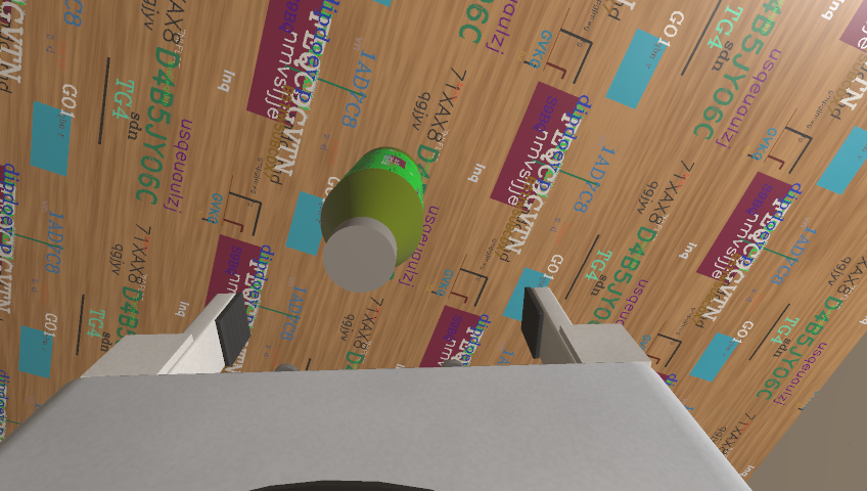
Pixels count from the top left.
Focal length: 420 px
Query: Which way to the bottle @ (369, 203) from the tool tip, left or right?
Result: left
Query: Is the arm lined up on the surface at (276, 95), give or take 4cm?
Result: no
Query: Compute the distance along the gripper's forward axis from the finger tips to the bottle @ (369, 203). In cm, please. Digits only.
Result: 7.1
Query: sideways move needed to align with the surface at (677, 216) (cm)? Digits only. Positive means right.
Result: +22.6
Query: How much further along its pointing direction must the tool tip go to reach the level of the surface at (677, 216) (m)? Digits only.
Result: 0.204
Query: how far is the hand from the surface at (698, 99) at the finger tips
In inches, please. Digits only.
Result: 12.2
